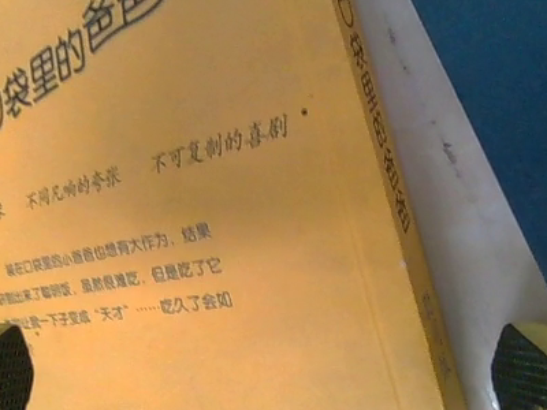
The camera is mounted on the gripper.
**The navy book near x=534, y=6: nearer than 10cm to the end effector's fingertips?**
yes

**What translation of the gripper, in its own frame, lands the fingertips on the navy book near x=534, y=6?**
right by 4.1cm, then up by 5.7cm, then forward by 1.4cm

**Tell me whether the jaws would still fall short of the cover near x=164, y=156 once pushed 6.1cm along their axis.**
no

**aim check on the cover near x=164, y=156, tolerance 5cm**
yes

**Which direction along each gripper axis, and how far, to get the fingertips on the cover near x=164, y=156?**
left by 2.0cm, then up by 2.2cm, then forward by 3.2cm

